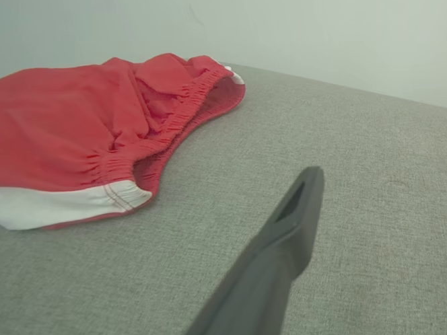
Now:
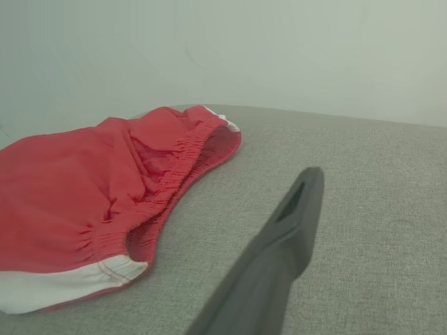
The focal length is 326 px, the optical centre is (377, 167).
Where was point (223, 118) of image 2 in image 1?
[228, 69]
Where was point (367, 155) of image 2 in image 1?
[367, 121]
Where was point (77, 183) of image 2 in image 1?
[81, 115]
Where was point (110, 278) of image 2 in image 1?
[114, 202]
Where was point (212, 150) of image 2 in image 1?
[215, 100]
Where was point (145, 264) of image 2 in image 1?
[149, 194]
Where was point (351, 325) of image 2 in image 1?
[345, 266]
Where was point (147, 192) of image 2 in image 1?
[151, 131]
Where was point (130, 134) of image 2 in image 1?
[135, 75]
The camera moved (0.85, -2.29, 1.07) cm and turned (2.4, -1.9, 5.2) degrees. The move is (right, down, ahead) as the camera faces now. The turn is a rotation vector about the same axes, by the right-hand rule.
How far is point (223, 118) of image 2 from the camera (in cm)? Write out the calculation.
Match in image 1: (228, 69)
Lens distortion: small
With the camera's turn undone = (228, 69) rotated by (-2.4, 1.9, -5.2) degrees = (235, 98)
Parallax in y = 98 − 118 = -20 px
Pixels from centre = 98 − 167 = -69 px
Depth = (focal length × move down − pixels from centre × move ahead) / parallax = (326 × (-2.29) − (-69) × 1.07) / (-20) = (-746.54 − (-73.83)) / (-20) = -672.71 / (-20) = 33.6 cm
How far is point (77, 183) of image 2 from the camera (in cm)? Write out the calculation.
Match in image 1: (81, 115)
Lens distortion: too large to triangulate
Depth ≈ 24.7 cm
